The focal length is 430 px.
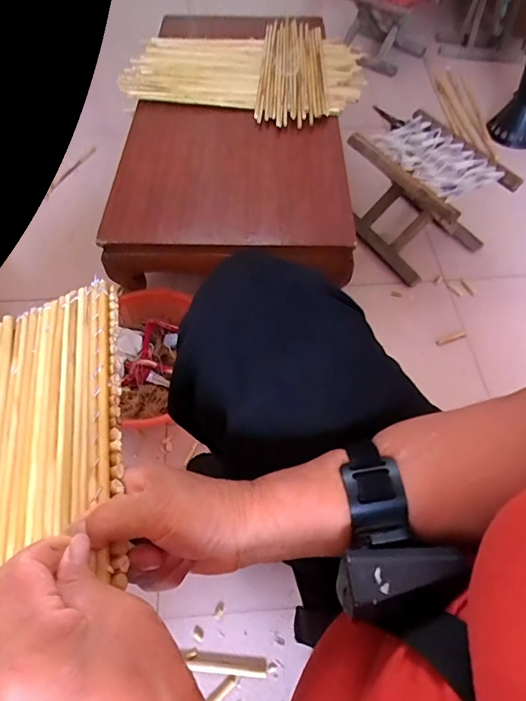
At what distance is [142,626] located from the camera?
18.8 centimetres

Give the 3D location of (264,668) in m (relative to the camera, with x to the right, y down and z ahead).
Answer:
(0.001, 0.427, 0.582)

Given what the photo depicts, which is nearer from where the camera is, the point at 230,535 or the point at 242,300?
the point at 230,535

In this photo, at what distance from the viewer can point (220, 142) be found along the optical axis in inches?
36.11

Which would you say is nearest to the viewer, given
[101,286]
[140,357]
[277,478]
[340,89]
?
[277,478]

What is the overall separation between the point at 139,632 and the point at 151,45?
4.434ft

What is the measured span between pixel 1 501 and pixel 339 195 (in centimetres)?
70.7

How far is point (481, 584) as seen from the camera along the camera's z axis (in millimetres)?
194

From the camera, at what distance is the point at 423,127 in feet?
3.147

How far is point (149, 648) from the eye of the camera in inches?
7.21

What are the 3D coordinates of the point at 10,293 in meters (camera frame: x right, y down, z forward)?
(-0.618, -0.141, 1.060)

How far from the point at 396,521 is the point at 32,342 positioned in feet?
0.982

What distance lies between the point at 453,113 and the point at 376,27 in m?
0.436

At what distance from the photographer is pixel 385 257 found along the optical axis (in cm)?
96.4

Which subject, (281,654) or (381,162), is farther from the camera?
(381,162)

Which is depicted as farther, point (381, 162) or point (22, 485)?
point (381, 162)

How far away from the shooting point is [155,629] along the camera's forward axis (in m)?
0.192

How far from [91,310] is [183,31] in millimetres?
1214

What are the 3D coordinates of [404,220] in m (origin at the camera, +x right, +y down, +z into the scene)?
(0.369, -0.340, 1.129)

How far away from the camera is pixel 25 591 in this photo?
179mm

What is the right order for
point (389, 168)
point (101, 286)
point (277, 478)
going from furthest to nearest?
point (389, 168)
point (101, 286)
point (277, 478)

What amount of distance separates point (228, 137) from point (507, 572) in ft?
3.085

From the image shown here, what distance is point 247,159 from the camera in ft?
2.919
